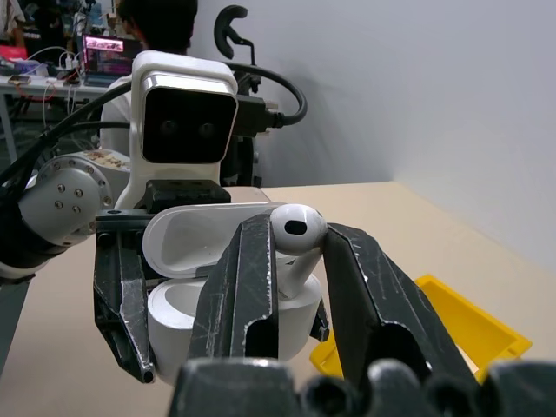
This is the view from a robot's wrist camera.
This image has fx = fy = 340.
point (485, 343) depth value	0.36 m
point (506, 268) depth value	0.58 m
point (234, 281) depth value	0.07 m
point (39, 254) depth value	0.25 m
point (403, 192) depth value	0.84 m
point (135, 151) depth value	0.16 m
